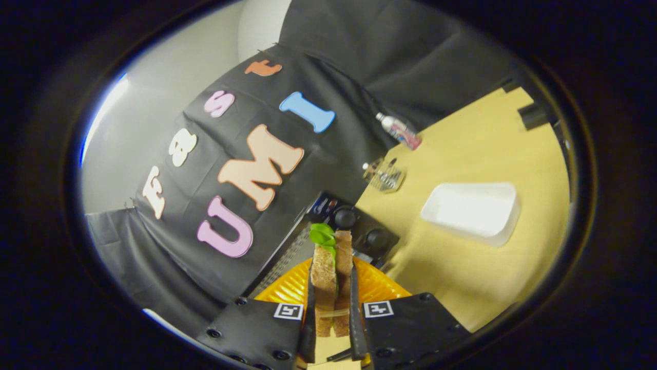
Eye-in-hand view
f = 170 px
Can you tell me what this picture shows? A fisheye view of a gripper with orange fingers holding bread with a bit of green by a light wooden table, with a white container, a bottle and colorful letters on black cloth nearby.
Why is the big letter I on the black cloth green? It isn't green; it's blue.
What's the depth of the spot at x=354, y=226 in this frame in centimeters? 25.8 centimeters.
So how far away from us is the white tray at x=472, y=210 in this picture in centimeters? 15.5 centimeters.
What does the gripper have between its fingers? Brown bread pieces, like a sandwich
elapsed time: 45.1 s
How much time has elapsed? 45.1 s
